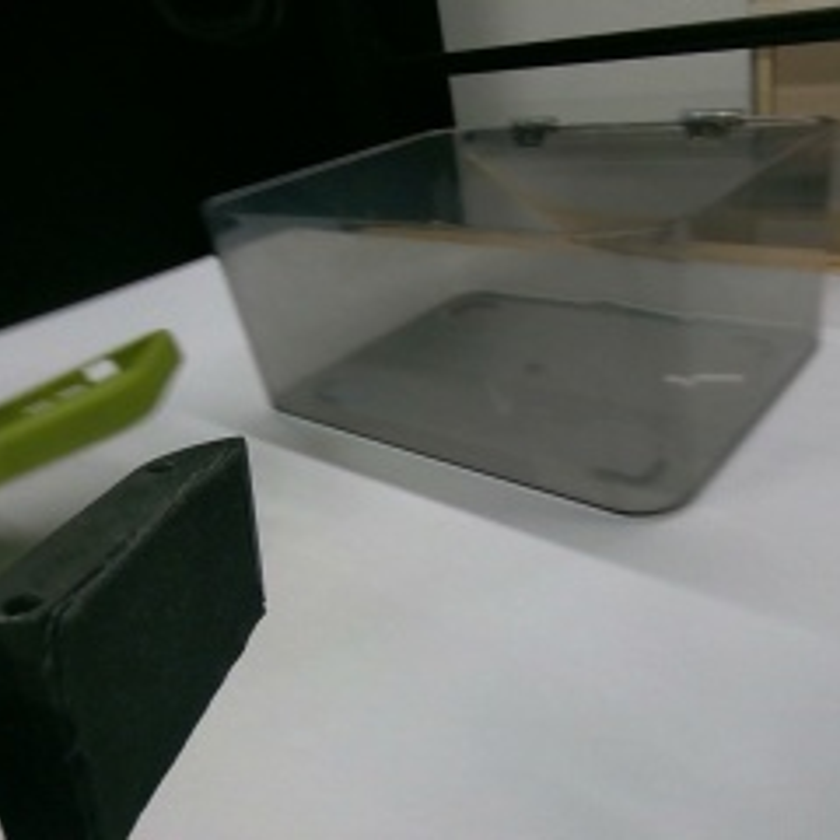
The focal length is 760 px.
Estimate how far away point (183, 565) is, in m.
0.075
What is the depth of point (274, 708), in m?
0.201
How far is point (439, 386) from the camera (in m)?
0.279
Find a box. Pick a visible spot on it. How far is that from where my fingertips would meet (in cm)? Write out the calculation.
Where the fingertips would meet: at (590, 463), depth: about 11.2 cm
Box: at (530, 288), depth: about 23.1 cm
Ahead = object depth - fingertip depth = 23.1 - 11.2 = 11.9 cm
Right of the fingertips: about -0.9 cm
Down from the fingertips: about -4.6 cm
Distance = sqrt(ahead^2 + right^2 + down^2) = sqrt(11.9^2 + (-0.9)^2 + (-4.6)^2) = 12.8 cm
